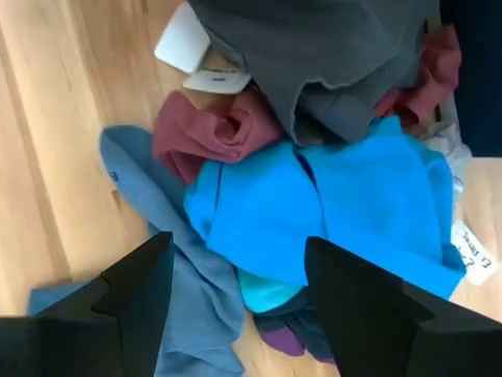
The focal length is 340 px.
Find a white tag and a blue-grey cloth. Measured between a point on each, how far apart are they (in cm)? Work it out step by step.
White tag: at (183, 43), depth ≈ 26.4 cm
Blue-grey cloth: at (206, 308), depth ≈ 25.3 cm
Offset across the image ≈ 20.4 cm
Depth offset = 26.4 − 25.3 = 1.1 cm
Total distance = √(offset across the image² + depth offset²) = √(20.4² + 1.1²) = 20.4 cm
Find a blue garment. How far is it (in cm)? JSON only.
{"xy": [369, 200], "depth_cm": 22.2}
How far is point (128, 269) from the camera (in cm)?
7.7
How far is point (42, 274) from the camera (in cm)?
25.2
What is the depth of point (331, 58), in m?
0.191
